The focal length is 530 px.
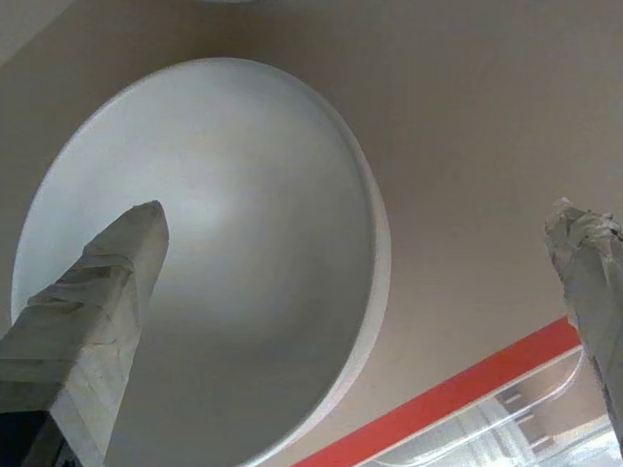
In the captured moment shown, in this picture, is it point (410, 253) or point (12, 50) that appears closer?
point (410, 253)

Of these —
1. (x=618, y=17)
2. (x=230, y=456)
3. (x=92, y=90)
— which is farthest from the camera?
(x=92, y=90)

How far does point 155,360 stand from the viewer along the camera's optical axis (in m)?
0.173

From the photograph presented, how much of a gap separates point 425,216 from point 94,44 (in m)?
0.180

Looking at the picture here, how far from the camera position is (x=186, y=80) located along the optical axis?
15.4 cm

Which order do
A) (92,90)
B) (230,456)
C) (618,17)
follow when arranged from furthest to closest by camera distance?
(92,90) → (618,17) → (230,456)

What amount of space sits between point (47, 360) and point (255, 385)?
0.089 m

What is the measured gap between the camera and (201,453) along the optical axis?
134 millimetres

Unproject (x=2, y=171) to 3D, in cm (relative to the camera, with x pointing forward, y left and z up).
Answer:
(26.3, 15.3, 3.1)

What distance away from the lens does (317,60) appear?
20.1 cm

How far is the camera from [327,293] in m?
0.160

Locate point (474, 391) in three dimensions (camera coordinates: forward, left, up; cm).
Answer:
(16.5, -5.2, -5.1)

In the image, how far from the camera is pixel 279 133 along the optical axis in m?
0.159

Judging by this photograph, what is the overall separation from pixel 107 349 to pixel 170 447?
0.212 ft

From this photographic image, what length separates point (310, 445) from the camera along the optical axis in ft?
0.591

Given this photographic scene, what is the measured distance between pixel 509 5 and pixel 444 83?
33 mm

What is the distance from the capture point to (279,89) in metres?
0.141

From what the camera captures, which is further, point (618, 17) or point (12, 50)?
point (12, 50)

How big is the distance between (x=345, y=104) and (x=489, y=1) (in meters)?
0.060

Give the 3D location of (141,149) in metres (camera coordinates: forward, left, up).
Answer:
(0.166, 0.053, 0.026)

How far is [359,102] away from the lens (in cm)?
19.2

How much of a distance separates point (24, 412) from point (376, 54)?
16.4cm

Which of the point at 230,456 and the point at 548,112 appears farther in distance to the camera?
the point at 548,112
